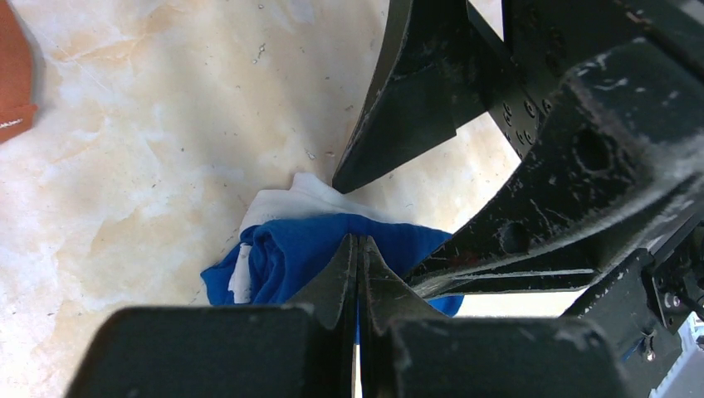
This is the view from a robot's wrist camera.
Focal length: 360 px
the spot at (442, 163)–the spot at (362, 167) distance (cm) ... 6.8
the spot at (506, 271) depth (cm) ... 11.6
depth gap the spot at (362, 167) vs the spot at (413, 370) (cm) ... 13.5
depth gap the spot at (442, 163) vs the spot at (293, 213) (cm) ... 5.6
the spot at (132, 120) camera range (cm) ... 14.0
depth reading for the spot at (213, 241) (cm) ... 15.4
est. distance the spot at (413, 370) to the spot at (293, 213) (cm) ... 13.2
